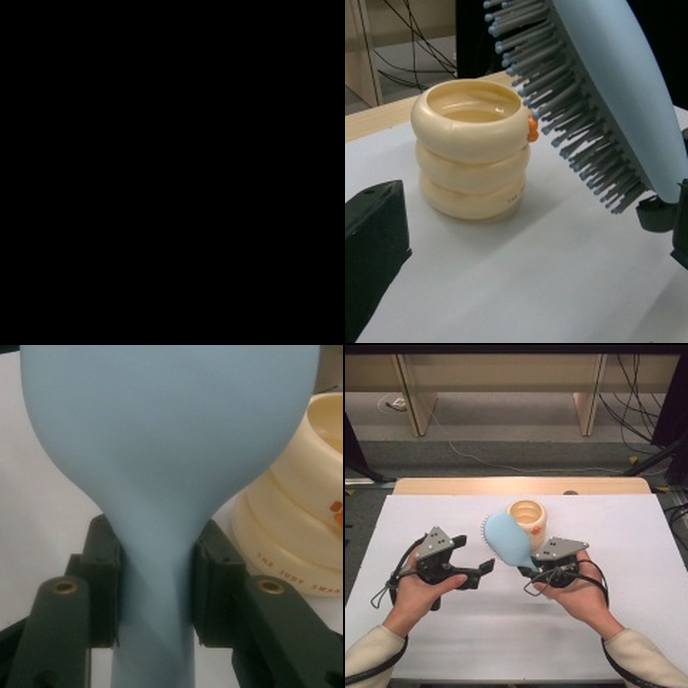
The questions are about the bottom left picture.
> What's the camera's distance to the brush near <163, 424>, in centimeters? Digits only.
6.1
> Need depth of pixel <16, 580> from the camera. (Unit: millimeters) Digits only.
193
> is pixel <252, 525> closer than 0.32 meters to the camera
Yes.
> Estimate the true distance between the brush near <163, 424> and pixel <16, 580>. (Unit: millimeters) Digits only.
177
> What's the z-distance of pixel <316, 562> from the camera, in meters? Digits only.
0.199
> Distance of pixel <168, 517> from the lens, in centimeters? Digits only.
7.3
